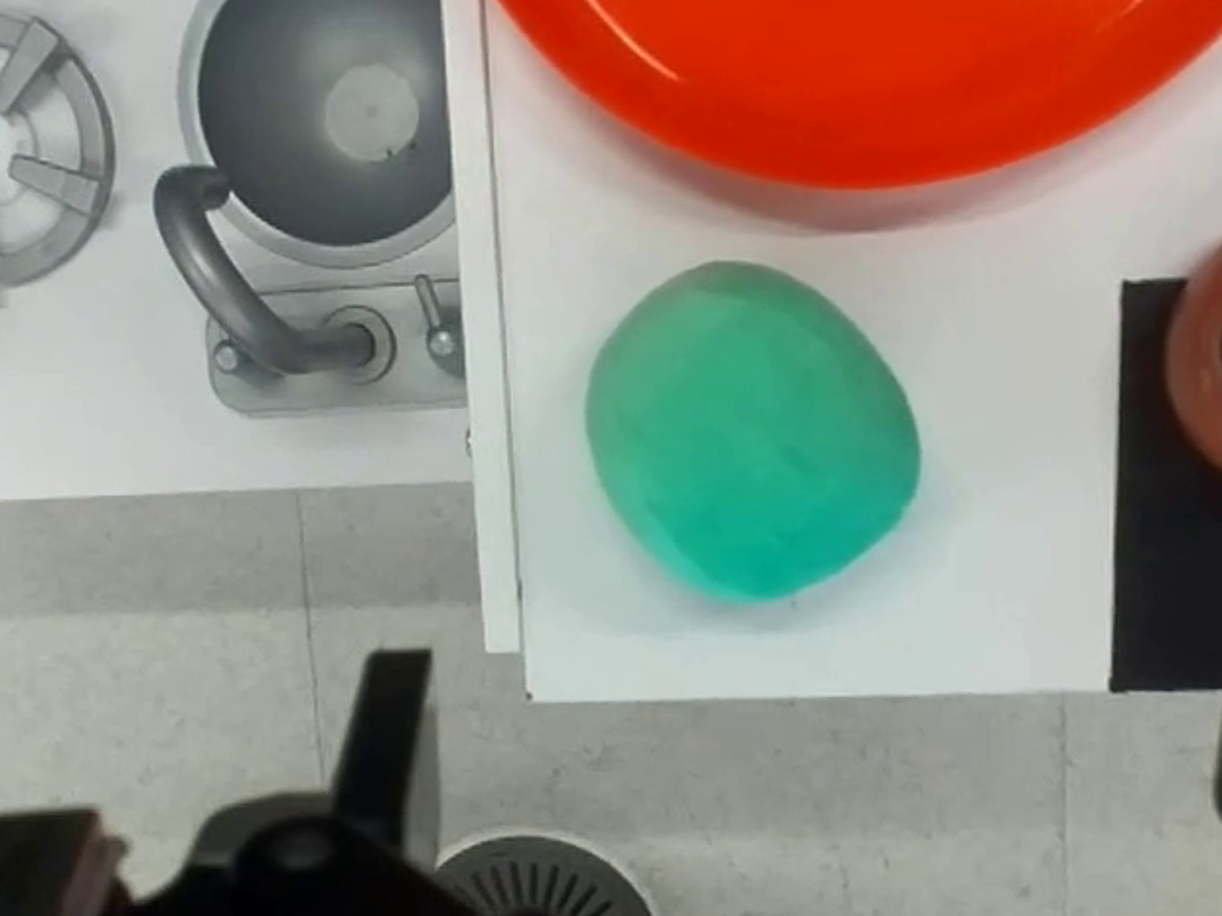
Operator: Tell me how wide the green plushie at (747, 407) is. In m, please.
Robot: Approximately 0.056m.
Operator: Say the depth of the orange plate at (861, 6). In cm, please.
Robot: Approximately 29.9cm.
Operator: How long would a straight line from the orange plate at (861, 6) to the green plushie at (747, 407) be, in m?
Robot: Approximately 0.097m.
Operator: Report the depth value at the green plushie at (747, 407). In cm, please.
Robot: Approximately 26.5cm.
